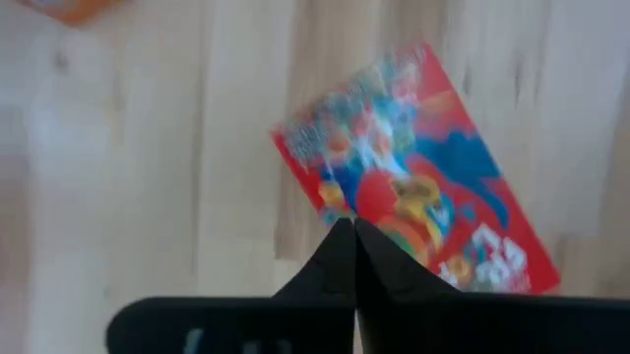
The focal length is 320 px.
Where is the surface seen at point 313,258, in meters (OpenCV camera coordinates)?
(-0.001, 0.019, 0.074)

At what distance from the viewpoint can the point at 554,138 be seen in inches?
6.42

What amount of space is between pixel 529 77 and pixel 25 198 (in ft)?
0.903

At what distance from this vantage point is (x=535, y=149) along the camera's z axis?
0.538 feet

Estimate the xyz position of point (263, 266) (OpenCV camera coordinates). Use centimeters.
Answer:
(-2.9, 4.8, 17.3)

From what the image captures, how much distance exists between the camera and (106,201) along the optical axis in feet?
0.562

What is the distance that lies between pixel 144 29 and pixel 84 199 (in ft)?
0.317

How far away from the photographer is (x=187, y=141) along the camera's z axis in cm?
16.8

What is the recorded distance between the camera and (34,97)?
167mm

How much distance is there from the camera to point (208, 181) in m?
0.169

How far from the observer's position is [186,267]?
174 millimetres

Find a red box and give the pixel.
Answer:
(419, 177)

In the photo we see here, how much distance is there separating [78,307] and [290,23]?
19.5 cm

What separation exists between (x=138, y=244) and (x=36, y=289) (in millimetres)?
65

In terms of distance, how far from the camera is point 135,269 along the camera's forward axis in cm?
17.4
